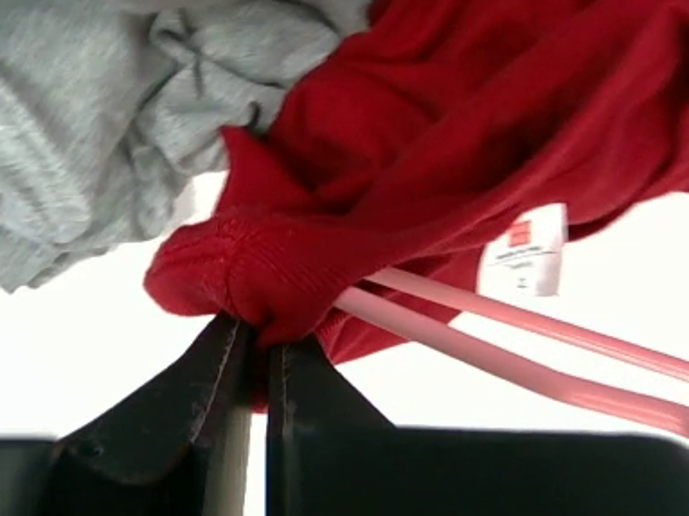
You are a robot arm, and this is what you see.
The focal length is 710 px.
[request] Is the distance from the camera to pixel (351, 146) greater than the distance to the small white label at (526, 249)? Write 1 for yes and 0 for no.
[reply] 1
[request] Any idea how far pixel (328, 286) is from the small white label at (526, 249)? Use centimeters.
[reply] About 8 cm.
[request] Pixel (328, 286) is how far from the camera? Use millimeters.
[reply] Approximately 134 mm.
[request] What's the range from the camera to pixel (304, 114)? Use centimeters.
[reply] Depth: 28 cm.
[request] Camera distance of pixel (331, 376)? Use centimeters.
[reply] Approximately 10 cm.
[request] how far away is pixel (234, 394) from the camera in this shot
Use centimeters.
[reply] Pixel (234, 394) sits about 11 cm away.
